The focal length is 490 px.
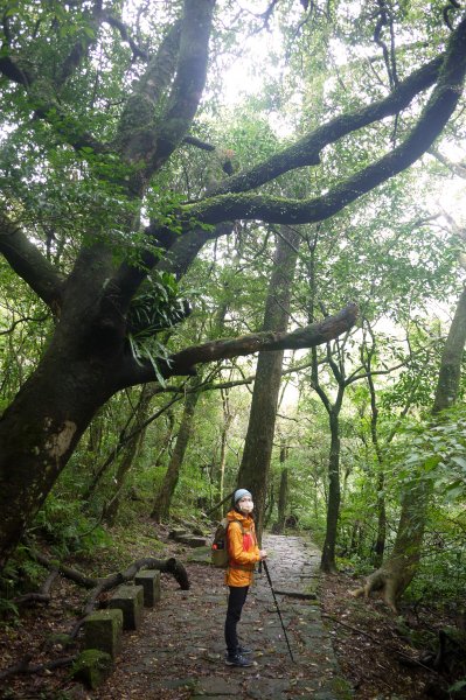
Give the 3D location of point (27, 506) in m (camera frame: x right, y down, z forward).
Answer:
(-1.92, 1.47, 4.57)

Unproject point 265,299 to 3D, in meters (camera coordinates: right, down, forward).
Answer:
(0.70, -1.09, 10.53)

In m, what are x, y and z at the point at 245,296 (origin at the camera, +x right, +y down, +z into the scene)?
(0.28, -1.16, 10.72)

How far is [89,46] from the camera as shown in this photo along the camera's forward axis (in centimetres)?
768

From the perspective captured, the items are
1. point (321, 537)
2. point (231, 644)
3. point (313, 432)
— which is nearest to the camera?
point (231, 644)

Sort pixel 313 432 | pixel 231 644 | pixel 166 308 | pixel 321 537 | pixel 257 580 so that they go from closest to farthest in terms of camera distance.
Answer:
pixel 231 644
pixel 166 308
pixel 257 580
pixel 321 537
pixel 313 432

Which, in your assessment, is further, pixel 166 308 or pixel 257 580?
pixel 257 580

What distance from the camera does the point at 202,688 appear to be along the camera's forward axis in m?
4.16

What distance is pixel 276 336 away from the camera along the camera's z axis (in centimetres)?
581

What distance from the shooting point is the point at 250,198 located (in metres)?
5.77

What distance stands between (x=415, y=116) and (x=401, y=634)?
9273mm

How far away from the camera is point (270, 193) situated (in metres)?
9.72

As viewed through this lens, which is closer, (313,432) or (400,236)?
(400,236)

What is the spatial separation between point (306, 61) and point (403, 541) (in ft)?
32.0

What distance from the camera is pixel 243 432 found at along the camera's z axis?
980 inches

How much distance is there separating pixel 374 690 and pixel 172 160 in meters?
9.30

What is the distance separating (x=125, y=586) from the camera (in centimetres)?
596

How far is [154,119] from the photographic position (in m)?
7.05

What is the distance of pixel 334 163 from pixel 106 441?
7.37 m

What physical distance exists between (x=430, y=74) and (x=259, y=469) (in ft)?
22.0

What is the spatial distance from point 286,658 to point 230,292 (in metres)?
6.99

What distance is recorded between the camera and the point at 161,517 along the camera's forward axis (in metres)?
13.8

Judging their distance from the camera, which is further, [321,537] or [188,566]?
[321,537]
